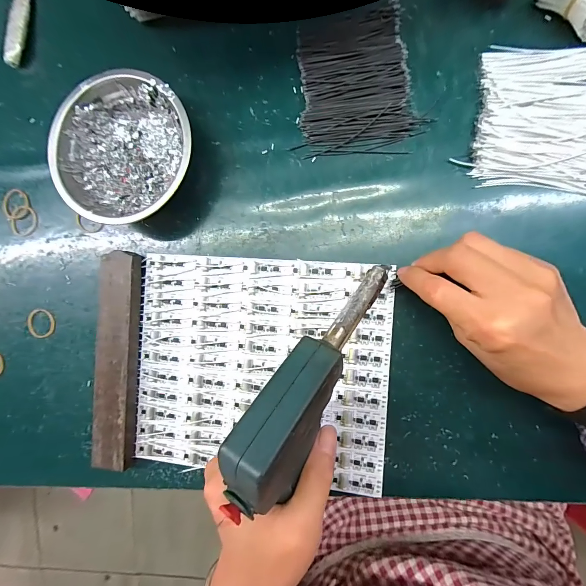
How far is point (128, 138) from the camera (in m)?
0.25
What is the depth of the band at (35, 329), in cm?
31.1
